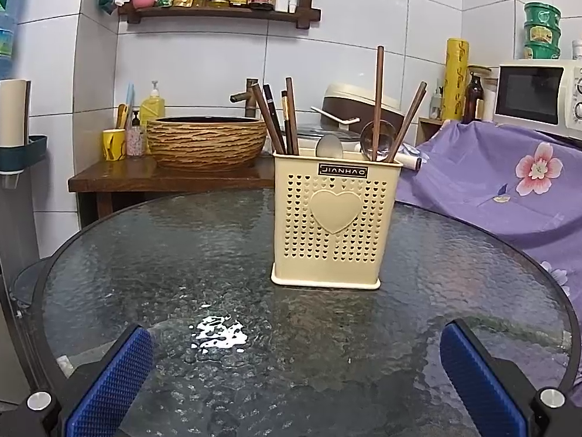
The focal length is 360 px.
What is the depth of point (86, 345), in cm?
28.2
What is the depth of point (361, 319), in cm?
37.4
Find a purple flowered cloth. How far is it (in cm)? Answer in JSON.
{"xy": [497, 183], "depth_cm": 95.9}
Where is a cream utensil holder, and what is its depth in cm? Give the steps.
Pixel: (332, 206)
Edge pixels: (275, 216), (389, 222)
Apparent span = √((389 − 275)² + (222 − 216)²) = 114 px
True span ≈ 13.2 cm
Distance from the camera = focal length × true span ÷ apparent span = 360 × 13.2 ÷ 114 = 41.7 cm
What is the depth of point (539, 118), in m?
0.928
